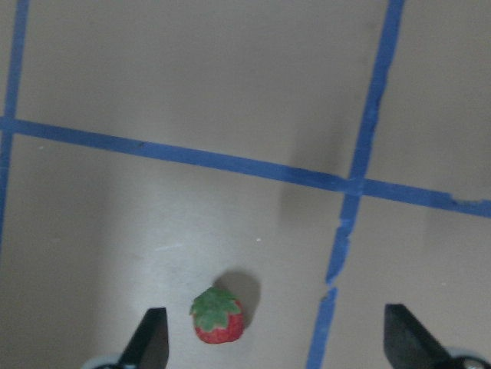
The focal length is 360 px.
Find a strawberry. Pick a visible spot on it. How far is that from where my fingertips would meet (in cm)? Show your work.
Where the fingertips would meet: at (273, 314), depth ~ 16.0 cm
Strawberry: at (215, 311), depth ~ 20.6 cm
Ahead = object depth - fingertip depth = 20.6 - 16.0 = 4.6 cm
Right of the fingertips ~ -3.0 cm
Down from the fingertips ~ 1.5 cm
Total distance = sqrt(ahead**2 + right**2 + down**2) = sqrt(4.6**2 + (-3.0)**2 + 1.5**2) = 5.7 cm
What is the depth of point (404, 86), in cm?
20.4
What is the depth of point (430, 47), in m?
0.20
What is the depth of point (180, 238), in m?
0.23
